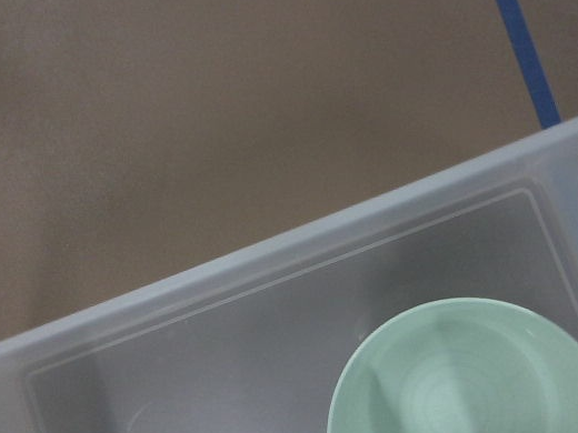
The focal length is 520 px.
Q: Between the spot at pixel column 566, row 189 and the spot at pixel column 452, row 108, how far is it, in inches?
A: Best guess: 2.7 inches.
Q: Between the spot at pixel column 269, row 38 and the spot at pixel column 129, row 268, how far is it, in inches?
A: Best guess: 5.8 inches.
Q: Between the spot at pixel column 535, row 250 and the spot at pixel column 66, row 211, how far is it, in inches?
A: Best guess: 10.0 inches.
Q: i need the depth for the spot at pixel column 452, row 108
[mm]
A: Estimated at 264 millimetres.
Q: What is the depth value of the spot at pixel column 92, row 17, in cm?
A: Approximately 29.9 centimetres.
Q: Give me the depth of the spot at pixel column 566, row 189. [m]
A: Depth: 0.241 metres.
